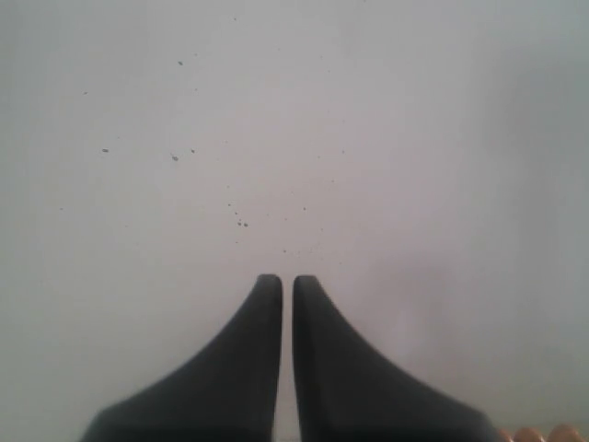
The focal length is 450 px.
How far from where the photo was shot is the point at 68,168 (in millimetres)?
629

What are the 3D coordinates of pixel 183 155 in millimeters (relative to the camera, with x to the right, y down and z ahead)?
(-157, -65, 651)

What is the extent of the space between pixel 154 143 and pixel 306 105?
0.745 feet

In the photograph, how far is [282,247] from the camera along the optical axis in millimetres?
682

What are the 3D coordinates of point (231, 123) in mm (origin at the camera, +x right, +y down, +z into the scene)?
(-89, -111, 657)

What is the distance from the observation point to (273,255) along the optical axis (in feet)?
2.227

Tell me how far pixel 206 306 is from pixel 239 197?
0.551 ft

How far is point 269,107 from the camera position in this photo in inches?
26.09

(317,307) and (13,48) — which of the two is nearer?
(317,307)

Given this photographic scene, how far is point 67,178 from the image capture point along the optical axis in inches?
24.78

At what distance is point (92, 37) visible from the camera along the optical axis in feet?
2.049

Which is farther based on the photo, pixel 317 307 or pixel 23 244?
pixel 23 244

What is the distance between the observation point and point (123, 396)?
0.766 feet

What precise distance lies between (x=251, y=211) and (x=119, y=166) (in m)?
0.197

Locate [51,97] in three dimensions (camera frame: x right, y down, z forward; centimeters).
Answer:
(-32.5, -14.0, 61.9)

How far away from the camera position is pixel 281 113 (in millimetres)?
667

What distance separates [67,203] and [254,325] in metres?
0.626

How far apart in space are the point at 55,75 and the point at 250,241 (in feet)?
1.146

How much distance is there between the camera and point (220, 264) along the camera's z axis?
2.199 feet

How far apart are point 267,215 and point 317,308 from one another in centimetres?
58.5

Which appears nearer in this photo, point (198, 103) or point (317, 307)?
point (317, 307)
